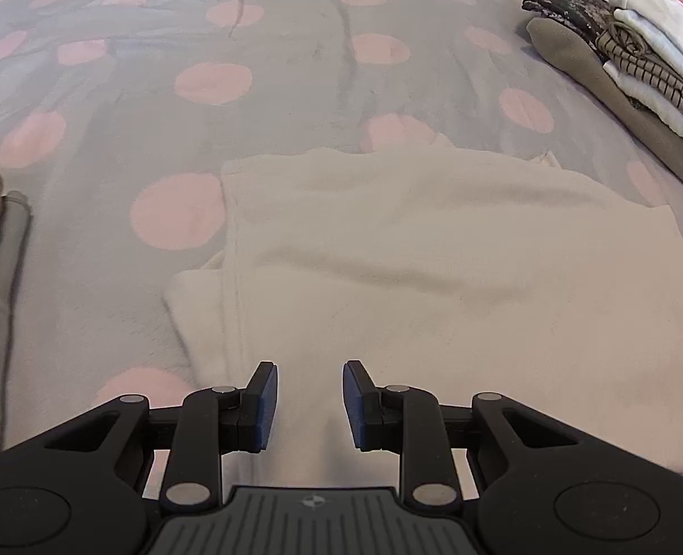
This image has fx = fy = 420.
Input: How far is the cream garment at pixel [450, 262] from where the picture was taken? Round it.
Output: 0.28 metres
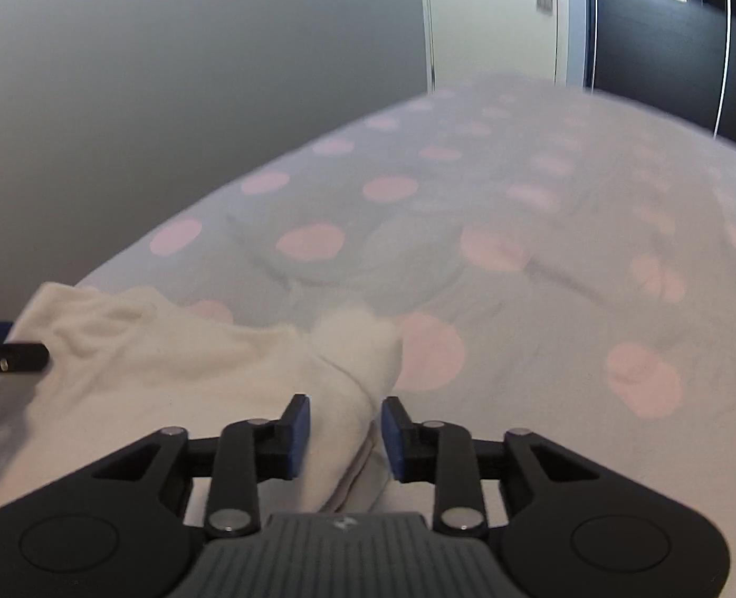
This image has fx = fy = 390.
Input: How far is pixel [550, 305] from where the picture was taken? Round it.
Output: 0.31 metres
